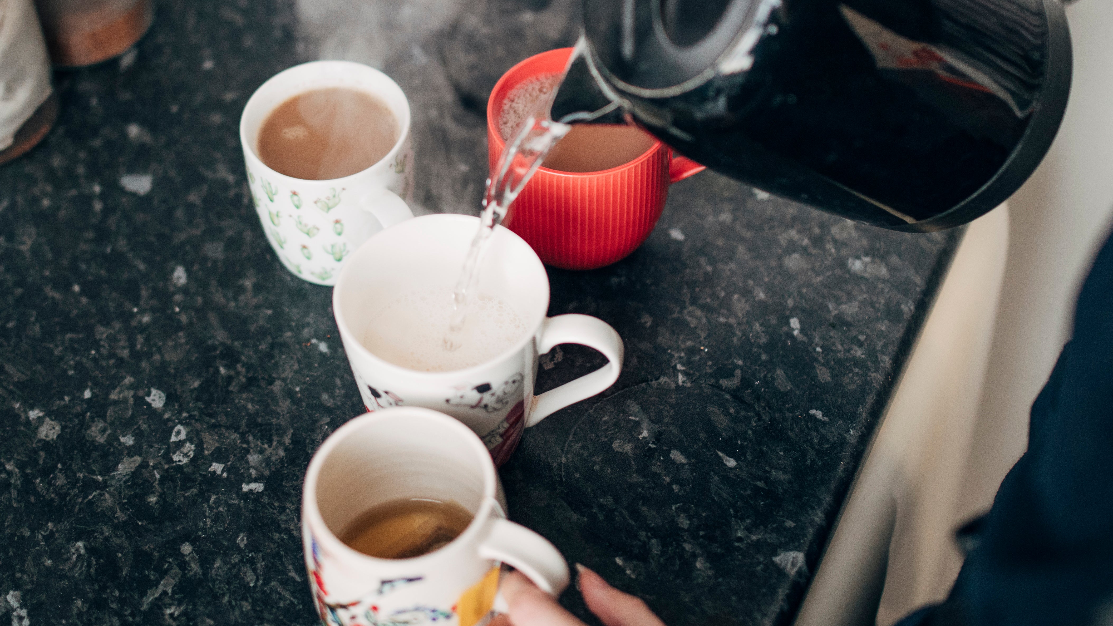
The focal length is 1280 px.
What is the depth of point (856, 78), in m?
0.491
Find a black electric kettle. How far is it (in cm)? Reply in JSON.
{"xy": [834, 19], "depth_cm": 47.8}
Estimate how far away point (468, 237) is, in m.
0.624
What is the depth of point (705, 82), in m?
0.474
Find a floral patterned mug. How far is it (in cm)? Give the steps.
Location: (505, 366)
Edge pixels: (345, 267), (593, 394)
Size in the image = √((593 − 345)² + (394 − 267)²) = 279 px
Actual size ≈ 13.0 cm
Depth = focal length × actual size / size in the image = 1280 × 13.0 / 279 = 59.6 cm
